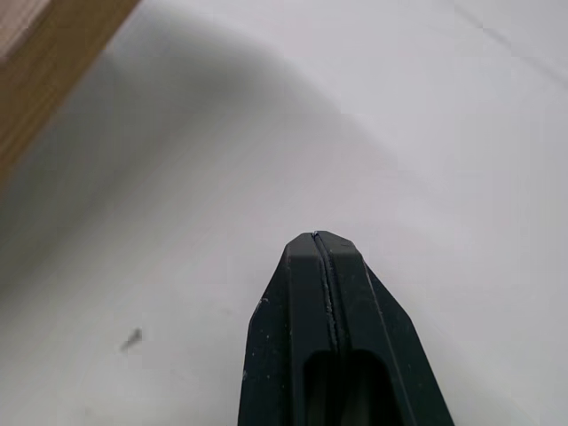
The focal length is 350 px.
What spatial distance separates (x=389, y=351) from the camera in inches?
2.23

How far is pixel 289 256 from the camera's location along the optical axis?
0.07 metres

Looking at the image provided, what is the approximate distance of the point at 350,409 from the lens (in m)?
0.06

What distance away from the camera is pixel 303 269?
0.07 m

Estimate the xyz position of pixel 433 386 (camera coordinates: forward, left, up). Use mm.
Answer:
(56, -25, -28)

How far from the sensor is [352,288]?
65 mm

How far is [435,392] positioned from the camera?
5.5 centimetres

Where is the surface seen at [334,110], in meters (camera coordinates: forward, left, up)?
(0.165, -0.026, 0.048)

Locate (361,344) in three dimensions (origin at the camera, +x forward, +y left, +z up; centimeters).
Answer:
(5.7, -1.3, -2.2)

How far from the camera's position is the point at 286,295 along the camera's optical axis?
67mm

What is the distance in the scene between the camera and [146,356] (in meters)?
0.11

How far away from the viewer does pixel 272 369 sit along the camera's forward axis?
0.06 metres
